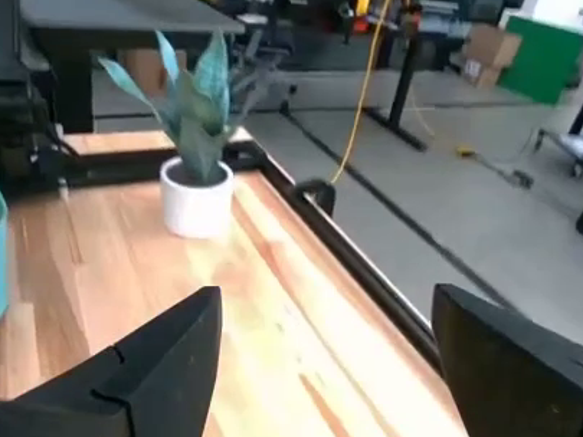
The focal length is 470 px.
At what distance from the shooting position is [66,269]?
1.725 ft

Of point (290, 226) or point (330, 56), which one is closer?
point (290, 226)

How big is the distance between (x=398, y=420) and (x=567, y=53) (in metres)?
4.967

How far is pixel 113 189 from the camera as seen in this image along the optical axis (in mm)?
677

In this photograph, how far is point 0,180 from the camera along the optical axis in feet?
1.984

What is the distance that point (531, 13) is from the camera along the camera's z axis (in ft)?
15.350

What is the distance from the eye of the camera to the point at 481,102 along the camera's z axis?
4.343 metres

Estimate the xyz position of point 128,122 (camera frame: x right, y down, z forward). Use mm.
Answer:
(-942, -555, 2686)

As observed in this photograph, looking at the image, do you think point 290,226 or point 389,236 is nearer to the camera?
point 290,226

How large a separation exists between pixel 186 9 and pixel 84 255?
79.7cm

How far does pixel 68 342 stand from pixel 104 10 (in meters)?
0.820

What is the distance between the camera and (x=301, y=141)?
2973 mm

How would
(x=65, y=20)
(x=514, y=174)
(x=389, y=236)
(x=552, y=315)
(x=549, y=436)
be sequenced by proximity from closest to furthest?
(x=549, y=436) < (x=65, y=20) < (x=552, y=315) < (x=389, y=236) < (x=514, y=174)

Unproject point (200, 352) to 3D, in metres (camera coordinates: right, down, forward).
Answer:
(-0.017, 0.025, 0.085)

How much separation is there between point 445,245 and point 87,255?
197.5 cm

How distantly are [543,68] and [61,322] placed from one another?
5115 mm

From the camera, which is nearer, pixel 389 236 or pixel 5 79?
pixel 5 79

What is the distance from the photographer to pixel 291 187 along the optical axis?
2.374ft

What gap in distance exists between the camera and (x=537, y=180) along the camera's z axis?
3.085 metres

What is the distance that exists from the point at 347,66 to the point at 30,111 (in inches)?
143.57

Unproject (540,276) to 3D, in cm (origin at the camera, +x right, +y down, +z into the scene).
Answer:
(116.7, 27.3, 217.6)

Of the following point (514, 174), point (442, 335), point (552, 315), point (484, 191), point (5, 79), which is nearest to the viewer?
point (442, 335)

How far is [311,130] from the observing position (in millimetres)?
3133
